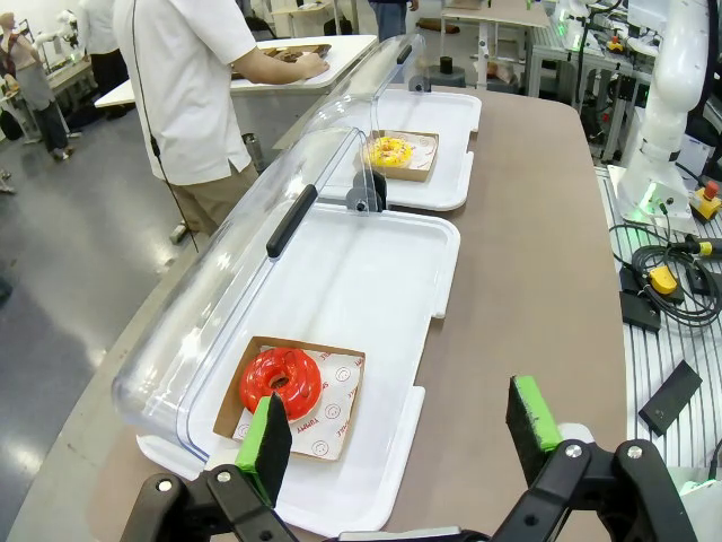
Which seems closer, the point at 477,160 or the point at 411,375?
the point at 411,375

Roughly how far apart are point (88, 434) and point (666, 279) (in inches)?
73.75

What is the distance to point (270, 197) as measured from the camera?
16.31 inches

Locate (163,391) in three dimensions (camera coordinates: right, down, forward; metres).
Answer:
(-0.155, 0.090, 0.288)

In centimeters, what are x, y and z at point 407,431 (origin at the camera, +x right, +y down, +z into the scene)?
(4.9, 15.8, 39.7)

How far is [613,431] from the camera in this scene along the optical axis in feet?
1.270

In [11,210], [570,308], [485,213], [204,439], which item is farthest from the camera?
[11,210]

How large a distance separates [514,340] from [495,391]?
77 mm

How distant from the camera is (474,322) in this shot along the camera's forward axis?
0.510 metres

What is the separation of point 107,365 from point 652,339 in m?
1.849

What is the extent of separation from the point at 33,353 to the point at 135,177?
1.414 meters

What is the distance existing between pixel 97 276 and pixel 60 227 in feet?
2.549

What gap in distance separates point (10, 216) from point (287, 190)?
3.423 m

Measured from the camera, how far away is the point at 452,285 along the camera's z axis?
1.816 feet

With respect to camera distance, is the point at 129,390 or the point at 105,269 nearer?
the point at 129,390

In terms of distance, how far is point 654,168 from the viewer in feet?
2.449

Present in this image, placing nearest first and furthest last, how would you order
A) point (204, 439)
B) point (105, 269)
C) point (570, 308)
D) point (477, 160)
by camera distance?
point (204, 439) → point (570, 308) → point (477, 160) → point (105, 269)

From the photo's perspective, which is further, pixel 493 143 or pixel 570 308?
pixel 493 143

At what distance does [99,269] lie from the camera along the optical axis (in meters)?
1.899

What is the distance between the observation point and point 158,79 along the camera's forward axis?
75.2 centimetres

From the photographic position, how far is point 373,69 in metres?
0.631

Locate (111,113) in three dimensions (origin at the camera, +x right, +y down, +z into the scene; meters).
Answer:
(-2.581, -1.694, 3.464)

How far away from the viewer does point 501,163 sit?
0.743 metres
